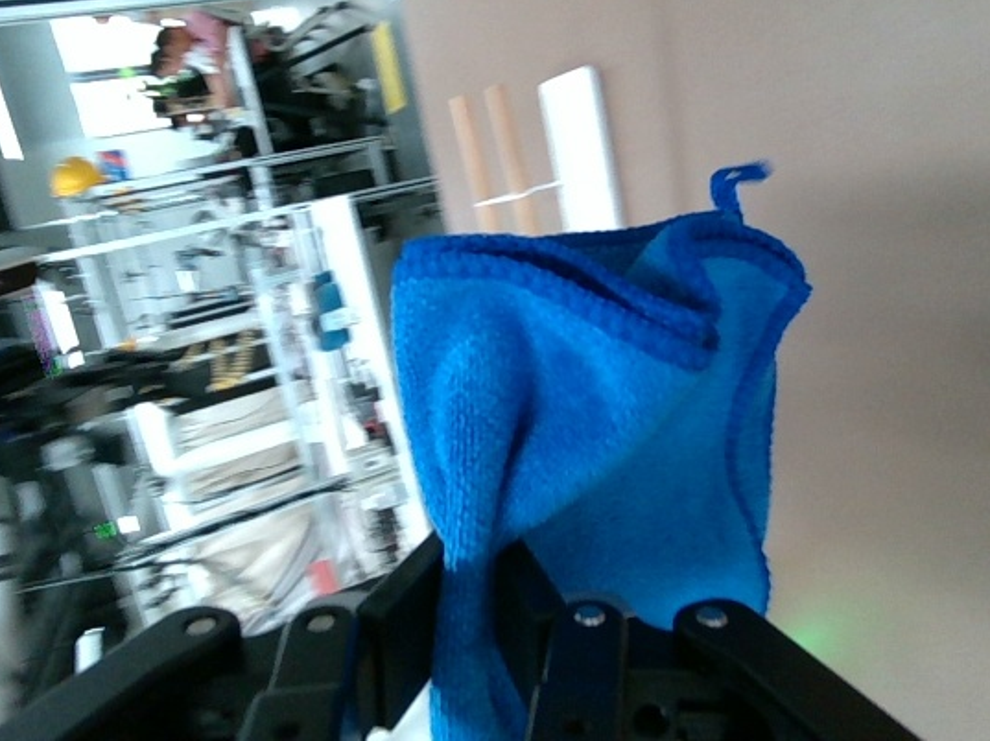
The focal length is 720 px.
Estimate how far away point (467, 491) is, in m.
0.133
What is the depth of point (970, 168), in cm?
43.2
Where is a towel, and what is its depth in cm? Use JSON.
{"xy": [589, 373], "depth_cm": 13.6}
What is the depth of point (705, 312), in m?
0.134
